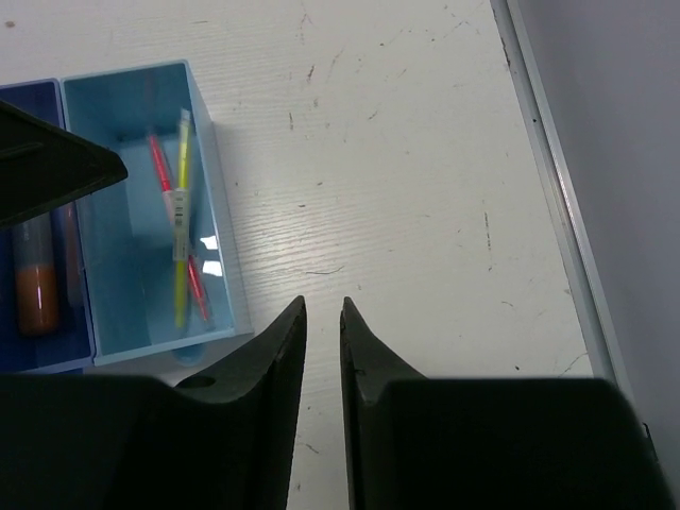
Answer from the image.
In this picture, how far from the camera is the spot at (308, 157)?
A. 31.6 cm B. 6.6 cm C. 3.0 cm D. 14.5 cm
A

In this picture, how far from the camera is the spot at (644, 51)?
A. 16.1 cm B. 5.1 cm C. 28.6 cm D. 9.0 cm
C

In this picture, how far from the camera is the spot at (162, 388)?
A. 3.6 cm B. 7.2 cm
A

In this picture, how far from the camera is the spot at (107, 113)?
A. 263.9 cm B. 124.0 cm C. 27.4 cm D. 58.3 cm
C

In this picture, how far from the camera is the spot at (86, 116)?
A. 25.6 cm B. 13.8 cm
A

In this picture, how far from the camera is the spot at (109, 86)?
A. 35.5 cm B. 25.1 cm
B

